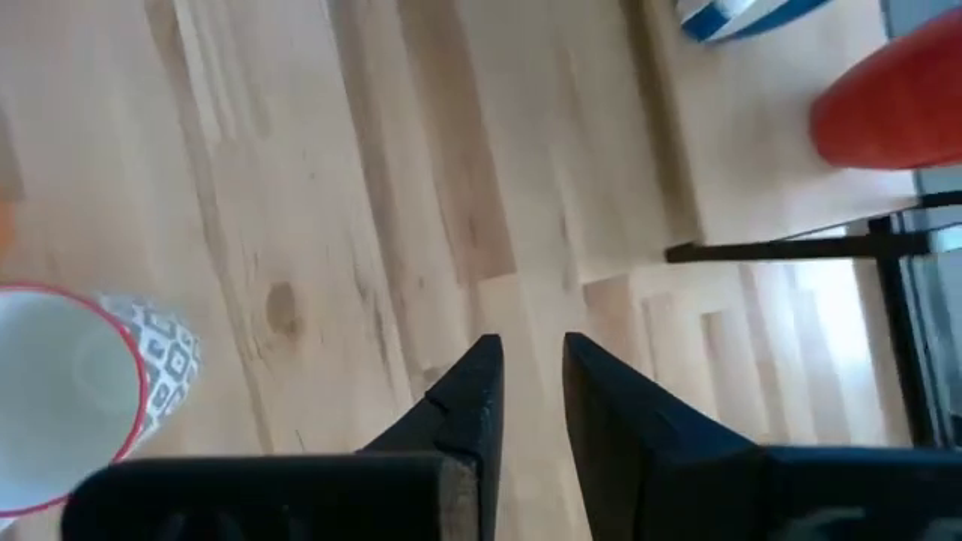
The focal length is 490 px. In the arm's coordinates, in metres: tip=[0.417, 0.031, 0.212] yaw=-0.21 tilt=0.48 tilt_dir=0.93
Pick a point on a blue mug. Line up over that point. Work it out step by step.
Blue mug: pixel (732, 24)
Where the gripper would land: (436, 321)
Error right in the image: about 0.143 m
Error up in the image: about 0.160 m
Image right, in the arm's axes = (cos(yaw), sin(yaw)) = (cos(-0.21), sin(-0.21)) = (0.978, -0.208)
Image up, in the arm's axes = (-sin(yaw), cos(yaw)) = (0.208, 0.978)
Move = error right * image right + error up * image up = 0.143 * (0.978, -0.208) + 0.160 * (0.208, 0.978) = (0.173, 0.127) m
New position = tip + move = (0.417, 0.031) + (0.173, 0.127) = (0.590, 0.158) m
Length of the move = sqrt(0.173^2 + 0.127^2) = 0.215 m
Lined up before moving (within 0.02 m)? 0.215 >= 0.02, so no
